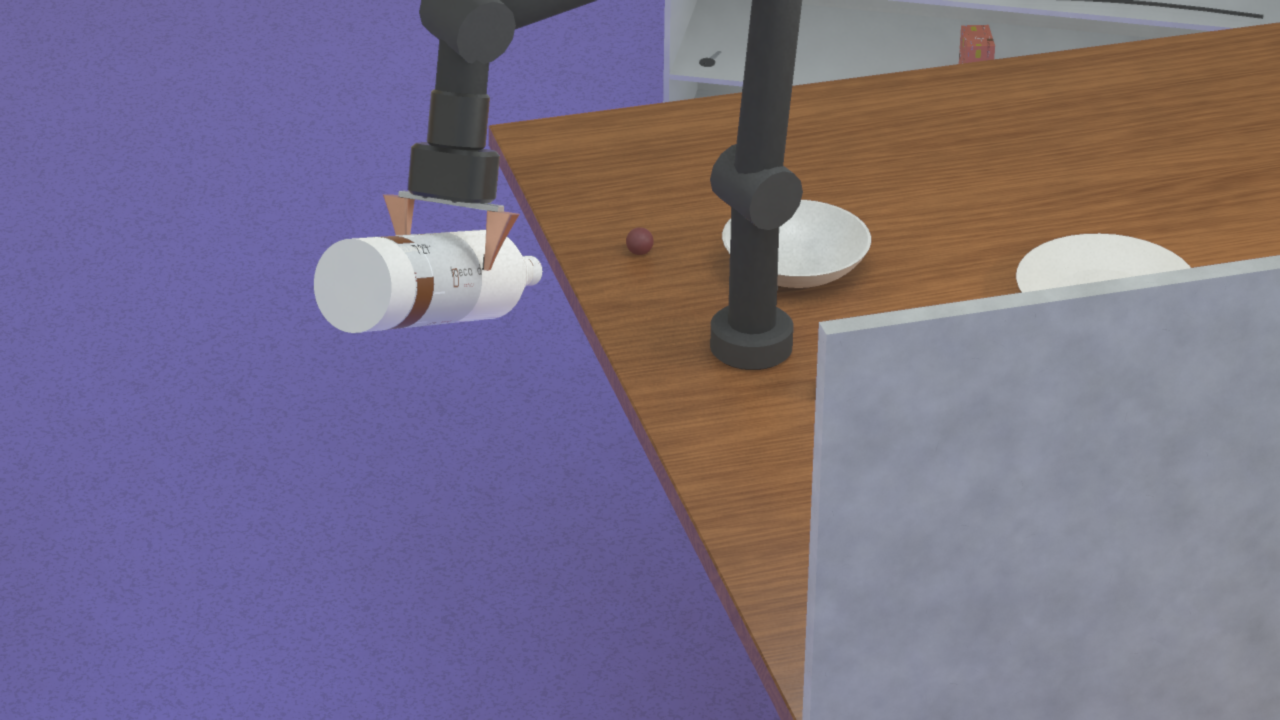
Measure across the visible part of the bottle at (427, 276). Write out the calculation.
True size ≈ 8.5 cm
Opposite edges: (423, 234), (432, 324)
Size in pixels = sqrt((432 - 423)^2 + (324 - 234)^2) = 90 px
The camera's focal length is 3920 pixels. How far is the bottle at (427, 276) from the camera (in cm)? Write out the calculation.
Distance = focal length * true size / size in pixels = 3920 * 8.5 / 90 = 370.2 cm
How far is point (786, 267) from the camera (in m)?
4.21
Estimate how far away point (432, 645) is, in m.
4.69
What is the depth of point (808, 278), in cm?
413.4
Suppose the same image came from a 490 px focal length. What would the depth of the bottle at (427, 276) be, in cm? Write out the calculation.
Distance = focal length * true size / size in pixels = 490 * 8.5 / 90 = 46.3 cm
